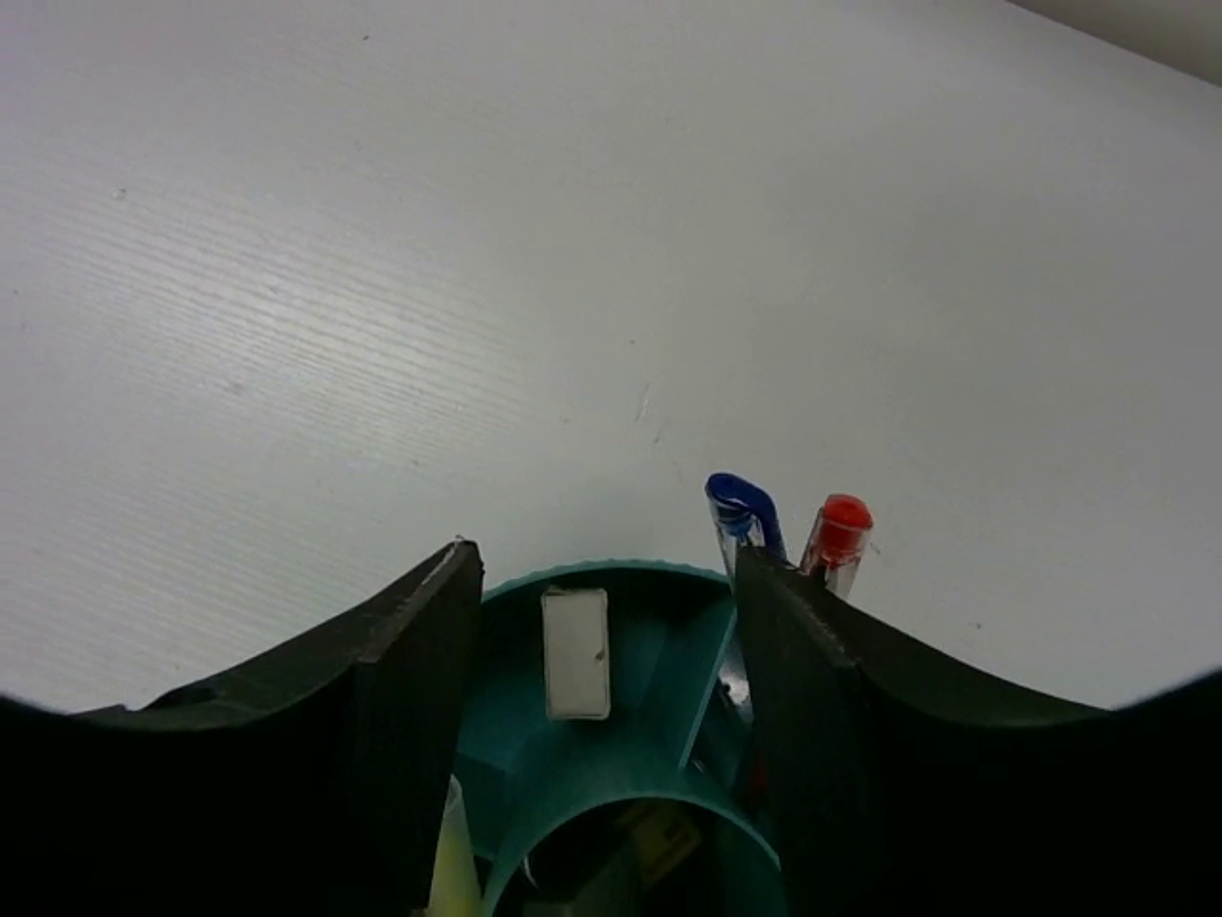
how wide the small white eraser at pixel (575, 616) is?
1.5 cm or so.
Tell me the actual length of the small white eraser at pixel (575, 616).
2.9 cm, roughly.
